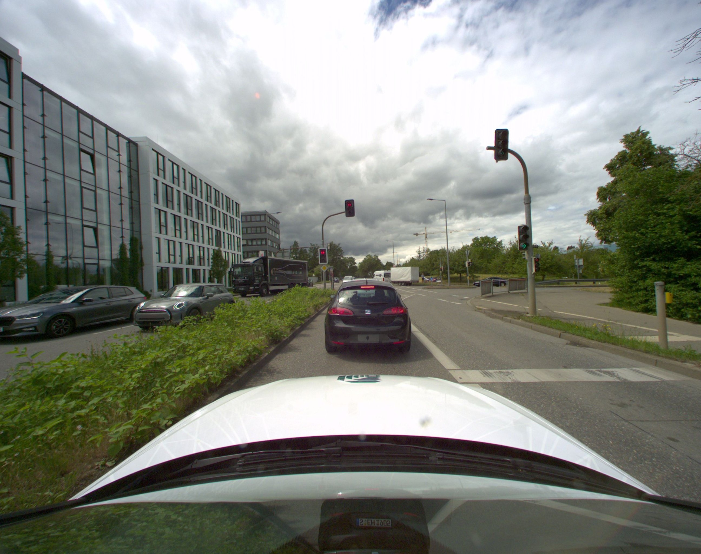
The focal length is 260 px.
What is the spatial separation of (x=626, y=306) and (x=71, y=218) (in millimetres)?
39010

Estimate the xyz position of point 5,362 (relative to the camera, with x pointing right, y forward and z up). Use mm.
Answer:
(-6961, 5224, -1716)

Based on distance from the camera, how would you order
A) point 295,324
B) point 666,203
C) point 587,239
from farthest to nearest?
point 587,239, point 666,203, point 295,324

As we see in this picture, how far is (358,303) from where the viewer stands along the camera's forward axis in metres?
5.05

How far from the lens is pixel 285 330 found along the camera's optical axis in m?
5.81

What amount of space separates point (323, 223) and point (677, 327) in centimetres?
1686

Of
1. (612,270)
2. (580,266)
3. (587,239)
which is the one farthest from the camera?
(587,239)

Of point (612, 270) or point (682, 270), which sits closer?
point (682, 270)

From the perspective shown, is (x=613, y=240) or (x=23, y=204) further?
(x=23, y=204)

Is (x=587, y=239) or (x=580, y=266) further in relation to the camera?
(x=587, y=239)

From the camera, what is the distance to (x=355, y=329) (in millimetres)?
4817

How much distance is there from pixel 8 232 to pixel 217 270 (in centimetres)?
2032

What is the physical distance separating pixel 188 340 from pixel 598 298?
18.6m

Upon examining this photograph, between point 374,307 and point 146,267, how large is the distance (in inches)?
1403

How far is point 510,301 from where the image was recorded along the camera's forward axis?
14182 mm

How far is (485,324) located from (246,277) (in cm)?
1924

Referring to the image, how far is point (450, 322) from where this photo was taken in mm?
8635

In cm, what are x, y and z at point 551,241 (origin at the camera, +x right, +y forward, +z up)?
(3990, 5332, 683)

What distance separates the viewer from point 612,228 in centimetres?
1066

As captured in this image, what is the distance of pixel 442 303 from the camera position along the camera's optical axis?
47.6ft

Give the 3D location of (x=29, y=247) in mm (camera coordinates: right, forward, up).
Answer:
(-18532, 14903, 1590)

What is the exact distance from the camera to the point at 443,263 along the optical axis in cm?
4664

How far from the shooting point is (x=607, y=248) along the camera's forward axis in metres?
13.4
